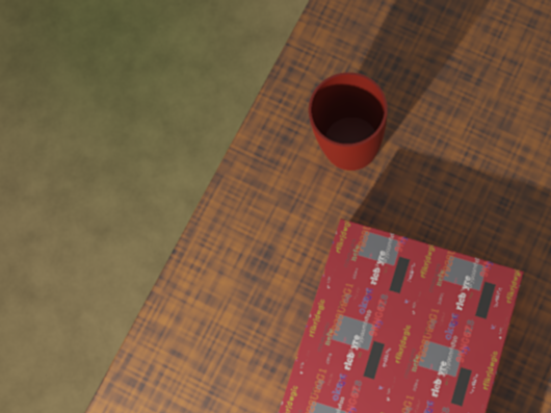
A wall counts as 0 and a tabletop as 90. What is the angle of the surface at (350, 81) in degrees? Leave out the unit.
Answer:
1
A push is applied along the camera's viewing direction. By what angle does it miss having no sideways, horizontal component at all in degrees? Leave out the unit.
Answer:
17
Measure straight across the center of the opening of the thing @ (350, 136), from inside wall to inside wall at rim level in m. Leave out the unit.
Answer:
0.056
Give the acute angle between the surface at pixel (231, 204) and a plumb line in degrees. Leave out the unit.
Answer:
90
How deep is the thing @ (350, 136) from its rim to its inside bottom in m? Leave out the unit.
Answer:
0.075
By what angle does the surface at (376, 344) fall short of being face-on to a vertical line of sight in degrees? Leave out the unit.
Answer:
0
